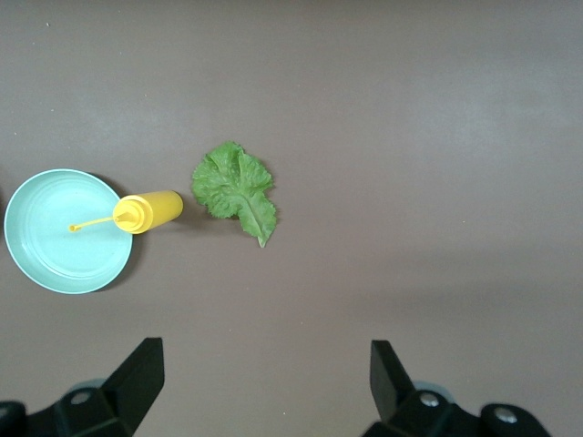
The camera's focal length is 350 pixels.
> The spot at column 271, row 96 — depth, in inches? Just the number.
21.4
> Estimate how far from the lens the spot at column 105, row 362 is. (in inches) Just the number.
23.6
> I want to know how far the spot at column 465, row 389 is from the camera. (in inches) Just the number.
23.9
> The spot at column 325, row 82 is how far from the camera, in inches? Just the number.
21.3
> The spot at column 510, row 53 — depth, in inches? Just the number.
21.1
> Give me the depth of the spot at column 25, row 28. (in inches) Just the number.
20.8
